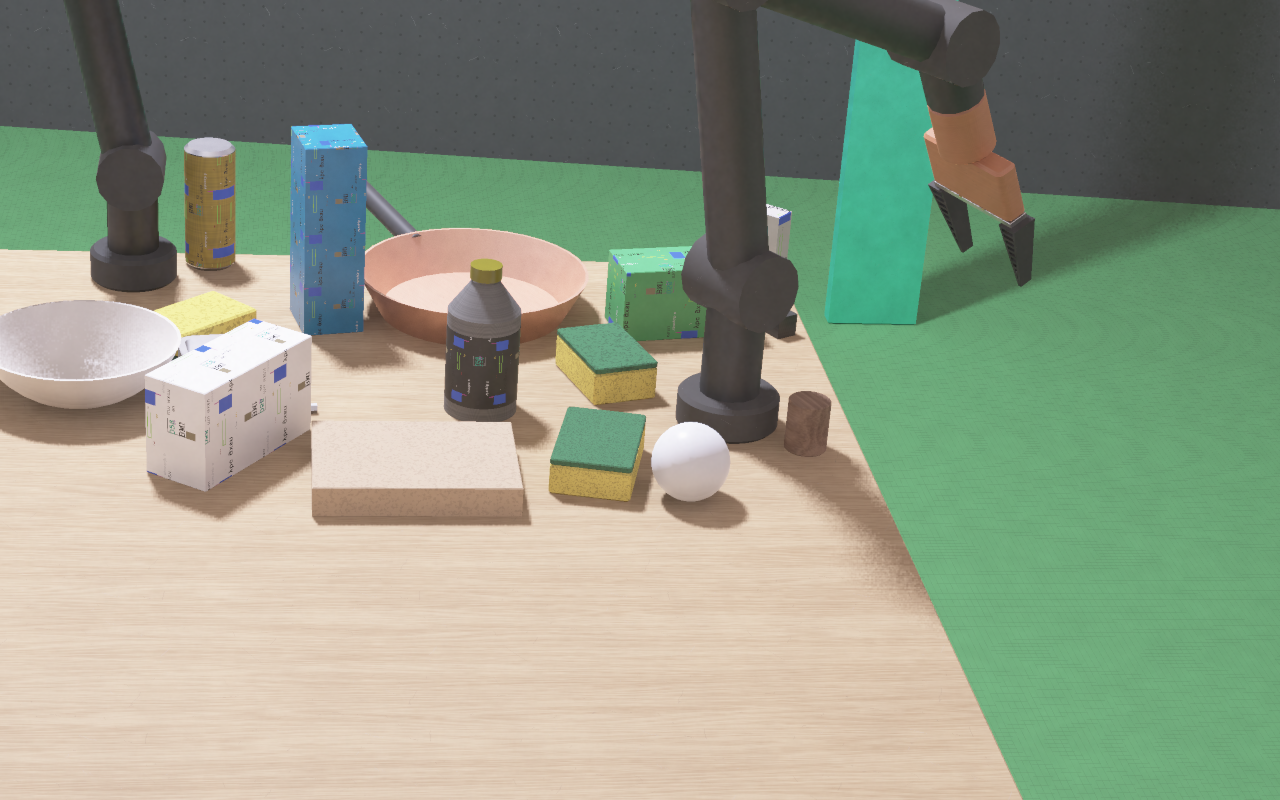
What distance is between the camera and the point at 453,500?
2.019 meters

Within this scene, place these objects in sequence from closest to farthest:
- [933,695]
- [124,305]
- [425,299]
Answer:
[933,695] → [124,305] → [425,299]

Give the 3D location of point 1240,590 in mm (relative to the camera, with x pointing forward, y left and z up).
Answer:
(3905, -1004, -319)

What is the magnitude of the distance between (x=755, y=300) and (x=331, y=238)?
0.453 m

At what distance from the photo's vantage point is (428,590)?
1.909 m

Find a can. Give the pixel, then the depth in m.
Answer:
(210, 204), 2.451 m

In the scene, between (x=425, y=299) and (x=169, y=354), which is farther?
(x=425, y=299)

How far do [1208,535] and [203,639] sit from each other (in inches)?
103.38

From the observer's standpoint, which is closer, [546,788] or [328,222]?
[546,788]

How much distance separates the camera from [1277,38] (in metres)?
5.483

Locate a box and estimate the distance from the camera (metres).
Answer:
(327, 228), 2.309 metres

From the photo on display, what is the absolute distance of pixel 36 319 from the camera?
2243 millimetres

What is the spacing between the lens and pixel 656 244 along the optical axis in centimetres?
515.7

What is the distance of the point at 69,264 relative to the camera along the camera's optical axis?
247.6cm

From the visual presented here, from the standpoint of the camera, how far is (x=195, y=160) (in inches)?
95.75

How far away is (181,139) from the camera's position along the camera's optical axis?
5.559 m

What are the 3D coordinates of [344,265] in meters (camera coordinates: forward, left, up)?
(2.332, 0.295, 0.134)

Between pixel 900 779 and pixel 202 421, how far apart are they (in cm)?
69.1

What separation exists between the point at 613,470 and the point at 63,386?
19.80 inches
